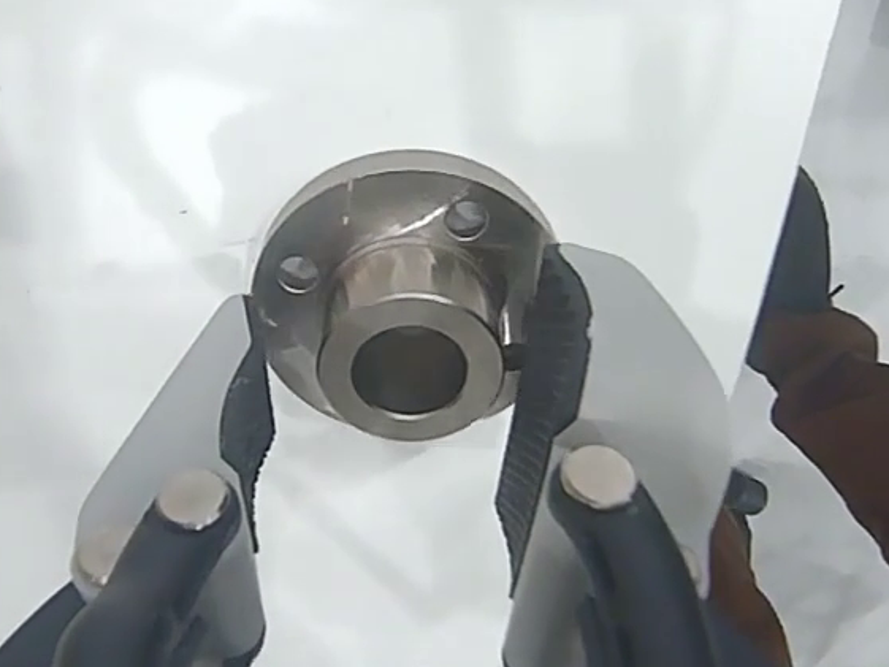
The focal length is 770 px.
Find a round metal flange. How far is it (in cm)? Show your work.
Location: (393, 282)
Opposite edges: (361, 428), (427, 152)
Size in the image = sqrt((427 - 361)**2 + (428 - 152)**2) = 284 px
Actual size ~ 4.6 cm
Depth = focal length * actual size / size in the image = 770 * 4.6 / 284 = 12.5 cm
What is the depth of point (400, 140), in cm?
12.4
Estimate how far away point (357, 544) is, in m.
0.179
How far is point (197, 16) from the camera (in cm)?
11.3
